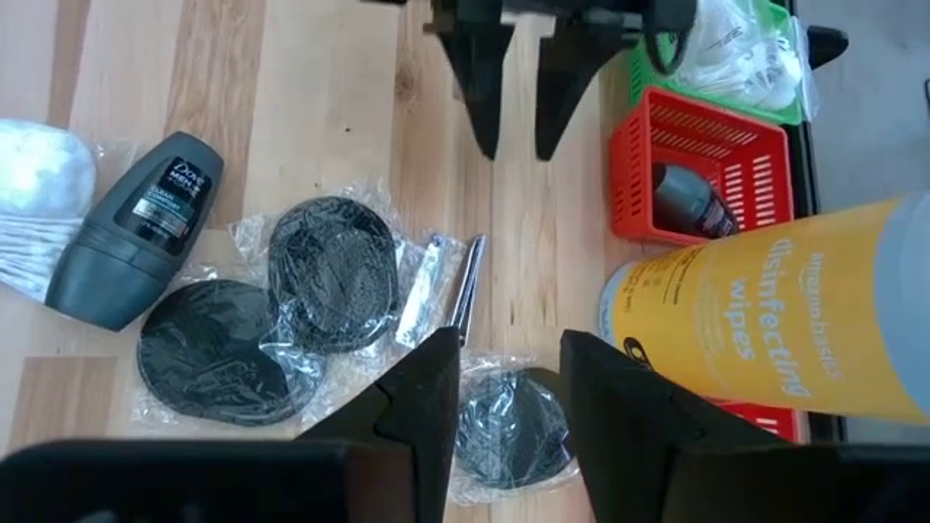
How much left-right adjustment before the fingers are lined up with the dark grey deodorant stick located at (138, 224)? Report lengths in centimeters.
16.8 cm to the left

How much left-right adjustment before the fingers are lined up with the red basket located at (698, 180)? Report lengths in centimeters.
17.0 cm to the right

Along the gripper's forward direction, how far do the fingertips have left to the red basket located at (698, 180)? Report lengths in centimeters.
approx. 27.2 cm

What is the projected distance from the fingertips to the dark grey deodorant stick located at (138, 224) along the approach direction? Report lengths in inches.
approx. 4.8 in

